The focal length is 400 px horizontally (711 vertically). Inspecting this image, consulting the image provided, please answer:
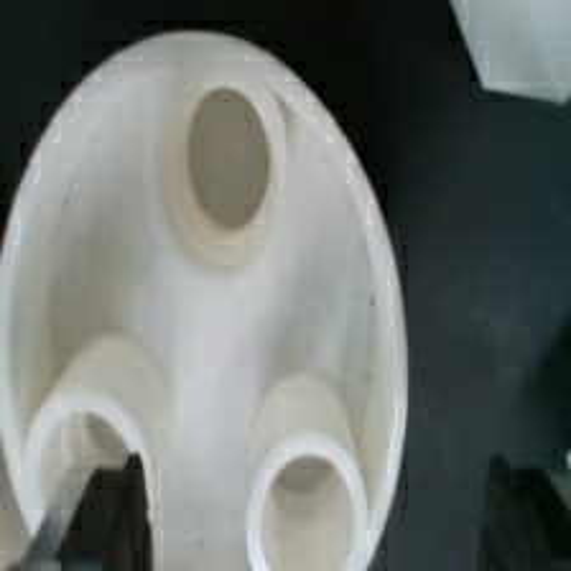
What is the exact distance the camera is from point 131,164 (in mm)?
110

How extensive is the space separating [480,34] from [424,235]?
0.035 metres

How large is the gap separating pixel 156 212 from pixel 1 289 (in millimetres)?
37

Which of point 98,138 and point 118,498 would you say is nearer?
point 118,498

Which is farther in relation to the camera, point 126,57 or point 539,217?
point 539,217

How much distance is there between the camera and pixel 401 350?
0.099m

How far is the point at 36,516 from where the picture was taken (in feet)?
0.343

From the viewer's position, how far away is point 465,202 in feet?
0.405

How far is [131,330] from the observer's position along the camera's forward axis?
117 mm

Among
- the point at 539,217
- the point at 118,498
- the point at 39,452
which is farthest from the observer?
the point at 539,217

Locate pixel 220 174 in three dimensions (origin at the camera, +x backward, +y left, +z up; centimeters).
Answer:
(-11.6, 2.0, 1.7)

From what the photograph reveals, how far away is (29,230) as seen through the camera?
3.76 inches

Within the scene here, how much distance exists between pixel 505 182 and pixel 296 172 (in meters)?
0.065

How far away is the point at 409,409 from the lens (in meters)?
0.135

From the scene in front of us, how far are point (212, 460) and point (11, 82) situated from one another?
0.277 ft

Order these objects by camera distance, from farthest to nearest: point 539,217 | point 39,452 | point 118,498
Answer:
1. point 539,217
2. point 39,452
3. point 118,498

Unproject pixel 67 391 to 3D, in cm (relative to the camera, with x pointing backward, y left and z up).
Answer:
(-10.1, 5.5, -1.5)

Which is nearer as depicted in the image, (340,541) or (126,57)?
(126,57)

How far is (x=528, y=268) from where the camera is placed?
128 millimetres

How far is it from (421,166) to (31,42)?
0.372 feet

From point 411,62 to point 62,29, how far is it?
98mm

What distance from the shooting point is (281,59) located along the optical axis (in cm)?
11.5

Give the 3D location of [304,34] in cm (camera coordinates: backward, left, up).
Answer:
(-11.4, -0.4, 3.9)
